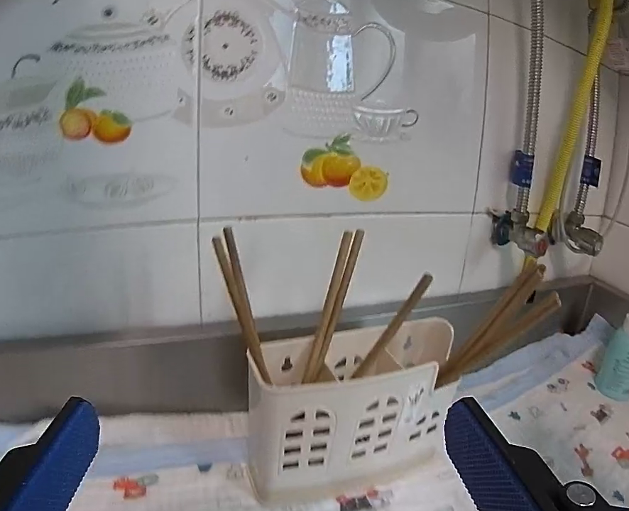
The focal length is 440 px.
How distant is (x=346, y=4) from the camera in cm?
38.1

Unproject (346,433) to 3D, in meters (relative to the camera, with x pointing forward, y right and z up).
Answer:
(0.338, 0.028, -0.146)

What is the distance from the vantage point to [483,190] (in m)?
0.517

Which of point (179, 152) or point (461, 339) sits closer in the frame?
point (179, 152)

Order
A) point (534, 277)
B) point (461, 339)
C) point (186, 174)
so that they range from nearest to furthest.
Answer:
point (534, 277)
point (186, 174)
point (461, 339)

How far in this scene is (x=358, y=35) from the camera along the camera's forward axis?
396 millimetres

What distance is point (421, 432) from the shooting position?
1.256 ft

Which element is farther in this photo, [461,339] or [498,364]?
[498,364]

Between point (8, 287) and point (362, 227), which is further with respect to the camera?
point (362, 227)

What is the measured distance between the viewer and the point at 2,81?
286 mm

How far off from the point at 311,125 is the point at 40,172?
257 mm

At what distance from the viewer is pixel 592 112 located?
502 mm

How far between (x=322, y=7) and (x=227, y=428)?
1.433 feet

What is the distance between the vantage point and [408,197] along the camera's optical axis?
1.572 feet

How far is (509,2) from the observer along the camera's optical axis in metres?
0.444

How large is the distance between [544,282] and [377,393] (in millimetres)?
434

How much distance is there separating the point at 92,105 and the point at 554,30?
1.898ft

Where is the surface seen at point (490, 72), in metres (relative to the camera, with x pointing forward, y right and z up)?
(0.467, 0.216, 0.220)

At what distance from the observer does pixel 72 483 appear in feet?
0.270

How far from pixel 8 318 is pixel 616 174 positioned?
0.876 meters

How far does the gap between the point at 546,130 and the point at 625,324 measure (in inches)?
11.72

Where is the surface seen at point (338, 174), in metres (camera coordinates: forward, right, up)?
(0.439, 0.025, 0.082)

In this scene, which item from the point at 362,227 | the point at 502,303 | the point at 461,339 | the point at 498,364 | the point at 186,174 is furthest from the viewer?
the point at 498,364
